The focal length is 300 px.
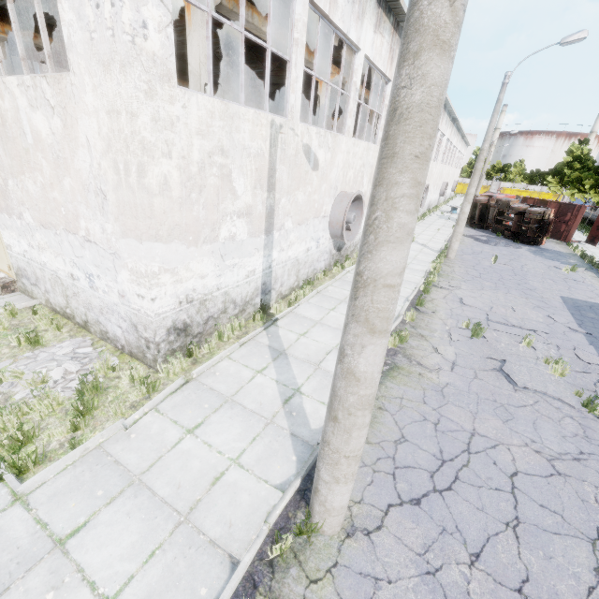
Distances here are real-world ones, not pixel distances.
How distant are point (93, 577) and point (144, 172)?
5490mm

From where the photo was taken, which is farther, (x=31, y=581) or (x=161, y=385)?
(x=161, y=385)

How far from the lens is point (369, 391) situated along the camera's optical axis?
300 centimetres

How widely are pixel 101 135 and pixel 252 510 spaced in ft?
20.4

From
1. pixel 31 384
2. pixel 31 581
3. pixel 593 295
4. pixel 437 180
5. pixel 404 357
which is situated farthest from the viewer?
pixel 437 180

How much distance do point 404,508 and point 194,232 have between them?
240 inches

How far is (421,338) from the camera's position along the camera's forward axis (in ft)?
29.3

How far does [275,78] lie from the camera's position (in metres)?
23.9

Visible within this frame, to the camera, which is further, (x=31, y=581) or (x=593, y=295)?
(x=593, y=295)

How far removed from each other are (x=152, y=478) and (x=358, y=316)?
13.5 ft

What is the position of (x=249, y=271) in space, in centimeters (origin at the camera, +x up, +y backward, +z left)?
(76, -830, 139)

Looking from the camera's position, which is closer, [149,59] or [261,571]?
[261,571]

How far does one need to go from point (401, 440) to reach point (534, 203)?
107ft

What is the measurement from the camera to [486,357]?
828 centimetres

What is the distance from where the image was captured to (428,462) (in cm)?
514

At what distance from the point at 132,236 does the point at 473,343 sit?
917cm

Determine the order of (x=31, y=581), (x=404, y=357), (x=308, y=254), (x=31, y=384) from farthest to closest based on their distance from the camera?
(x=308, y=254)
(x=404, y=357)
(x=31, y=384)
(x=31, y=581)

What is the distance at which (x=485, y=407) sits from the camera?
6.50m

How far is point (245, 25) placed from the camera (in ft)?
31.9

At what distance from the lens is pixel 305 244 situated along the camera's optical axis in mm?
10773

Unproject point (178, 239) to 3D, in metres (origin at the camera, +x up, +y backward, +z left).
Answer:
(1.19, -5.93, 2.40)

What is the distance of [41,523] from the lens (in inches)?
151

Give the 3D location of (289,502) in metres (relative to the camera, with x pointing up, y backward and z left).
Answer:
(-2.94, -4.34, 0.14)
